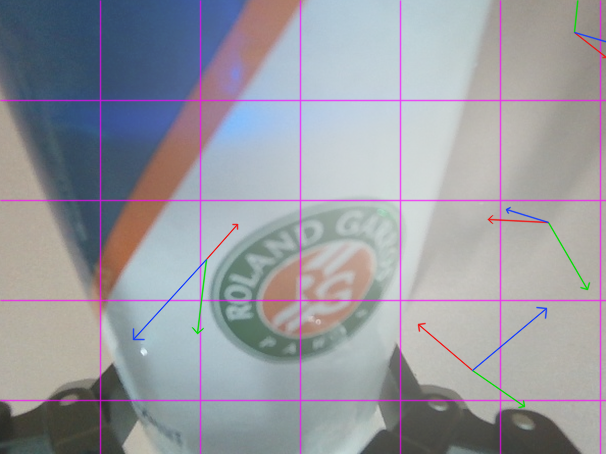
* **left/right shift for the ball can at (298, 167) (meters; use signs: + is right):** +0.012
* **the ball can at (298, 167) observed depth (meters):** 0.052
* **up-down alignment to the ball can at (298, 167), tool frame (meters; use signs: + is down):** -0.078
